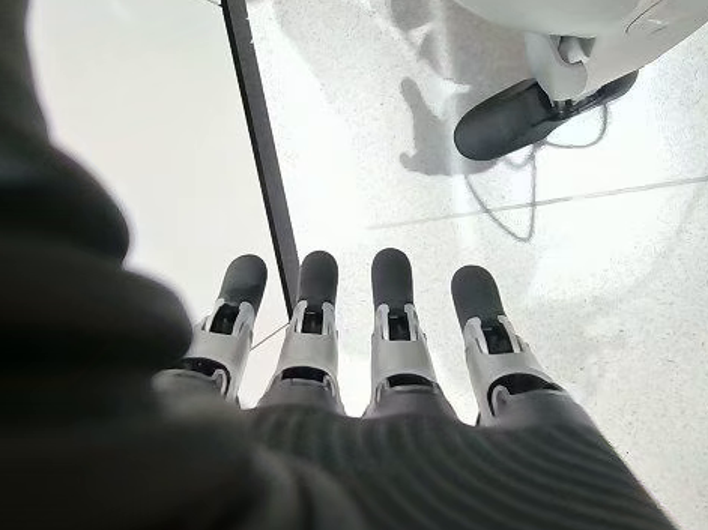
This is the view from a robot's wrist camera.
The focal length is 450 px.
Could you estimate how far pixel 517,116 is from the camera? About 49.9 centimetres.
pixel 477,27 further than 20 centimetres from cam Yes.
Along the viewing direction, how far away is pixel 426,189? About 56.4 centimetres.
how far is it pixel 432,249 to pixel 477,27 About 25.5 centimetres.
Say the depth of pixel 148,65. About 40.5 centimetres.
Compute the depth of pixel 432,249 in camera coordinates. About 57.3 centimetres.
